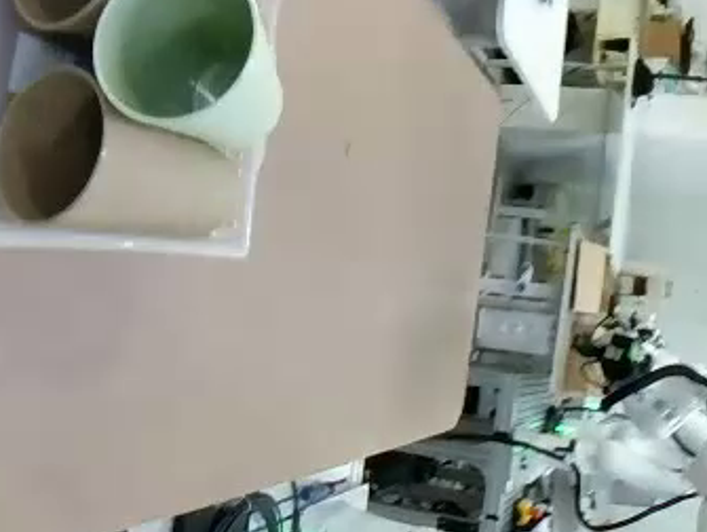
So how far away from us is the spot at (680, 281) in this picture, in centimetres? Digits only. 464.5
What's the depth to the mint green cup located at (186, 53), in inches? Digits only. 17.0
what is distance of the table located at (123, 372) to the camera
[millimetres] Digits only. 529
